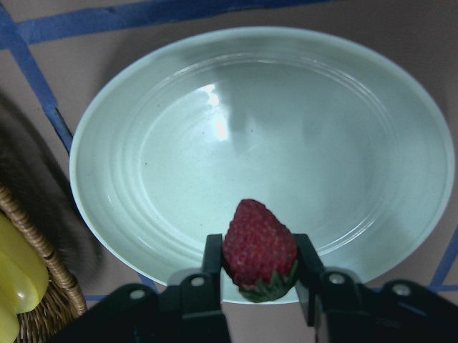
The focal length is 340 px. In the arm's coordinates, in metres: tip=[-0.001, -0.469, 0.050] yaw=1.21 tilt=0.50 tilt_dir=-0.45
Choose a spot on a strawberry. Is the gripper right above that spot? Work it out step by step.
Strawberry: pixel (260, 249)
Spot straight below the gripper: (259, 184)
Offset right in the picture ≈ 0.000 m
Offset up in the picture ≈ 0.027 m, ignoring height (the point only appears below the landing spot because of the viewpoint)
Picture right, in the arm's axes = (cos(yaw), sin(yaw)) = (cos(1.21), sin(1.21)) = (0.353, 0.936)
Picture up, in the arm's axes = (-sin(yaw), cos(yaw)) = (-0.936, 0.353)
Move = offset right · picture right + offset up · picture up = 0.000 · (0.353, 0.936) + 0.027 · (-0.936, 0.353) = (-0.025, 0.010) m
Target = tip + move = (-0.001, -0.469) + (-0.025, 0.010) = (-0.026, -0.459) m
Length of the move = √((-0.025)² + 0.010²) = 0.027 m
Lined up (within 0.02 m)? 0.027 ≥ 0.02, so no
